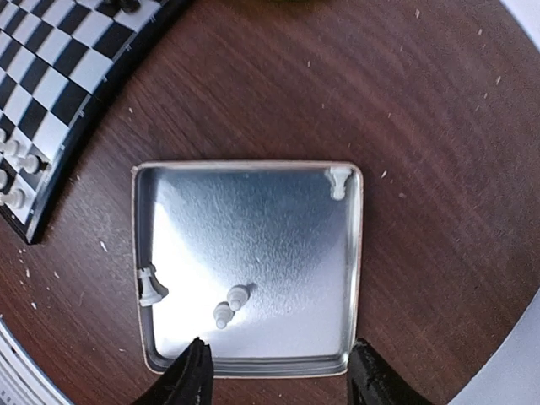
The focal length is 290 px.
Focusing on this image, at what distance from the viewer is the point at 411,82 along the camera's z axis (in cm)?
21.7

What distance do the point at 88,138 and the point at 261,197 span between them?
153mm

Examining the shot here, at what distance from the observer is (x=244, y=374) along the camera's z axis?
20.4cm

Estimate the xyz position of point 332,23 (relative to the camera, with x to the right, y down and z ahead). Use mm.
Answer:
(51, -154, 213)

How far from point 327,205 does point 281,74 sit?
4.25 inches

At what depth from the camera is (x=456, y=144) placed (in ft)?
0.718

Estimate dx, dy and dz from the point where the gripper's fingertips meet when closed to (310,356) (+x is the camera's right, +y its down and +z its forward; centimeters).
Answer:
(2.8, 7.4, 11.9)

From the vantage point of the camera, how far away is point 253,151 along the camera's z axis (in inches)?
8.26

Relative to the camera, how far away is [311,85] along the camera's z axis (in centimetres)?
21.2

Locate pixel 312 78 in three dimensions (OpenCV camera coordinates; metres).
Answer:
(0.030, -0.096, 0.212)

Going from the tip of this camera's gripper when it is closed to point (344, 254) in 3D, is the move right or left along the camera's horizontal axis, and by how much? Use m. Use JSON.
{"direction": "right", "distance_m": 0.052}

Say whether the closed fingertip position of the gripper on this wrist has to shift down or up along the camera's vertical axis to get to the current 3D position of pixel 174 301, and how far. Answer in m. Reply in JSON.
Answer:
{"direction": "down", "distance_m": 0.024}

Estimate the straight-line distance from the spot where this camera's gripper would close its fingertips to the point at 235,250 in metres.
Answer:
0.121

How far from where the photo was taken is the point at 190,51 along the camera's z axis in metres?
0.207

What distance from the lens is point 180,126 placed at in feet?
0.679

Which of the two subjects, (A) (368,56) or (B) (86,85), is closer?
(B) (86,85)

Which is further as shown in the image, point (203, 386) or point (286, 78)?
point (286, 78)

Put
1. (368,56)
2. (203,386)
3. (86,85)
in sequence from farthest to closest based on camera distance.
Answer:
(368,56) > (86,85) > (203,386)

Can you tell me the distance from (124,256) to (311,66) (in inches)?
8.42

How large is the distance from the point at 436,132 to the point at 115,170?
271 millimetres

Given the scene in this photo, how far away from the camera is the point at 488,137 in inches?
8.71

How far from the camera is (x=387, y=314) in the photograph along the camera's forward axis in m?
0.216

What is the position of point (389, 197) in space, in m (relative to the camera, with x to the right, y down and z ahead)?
(0.091, -0.003, 0.215)

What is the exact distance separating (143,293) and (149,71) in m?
0.177

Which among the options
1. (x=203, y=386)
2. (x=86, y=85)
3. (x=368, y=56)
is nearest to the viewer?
(x=203, y=386)

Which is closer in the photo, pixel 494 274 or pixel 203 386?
pixel 203 386

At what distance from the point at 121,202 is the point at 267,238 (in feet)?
0.387
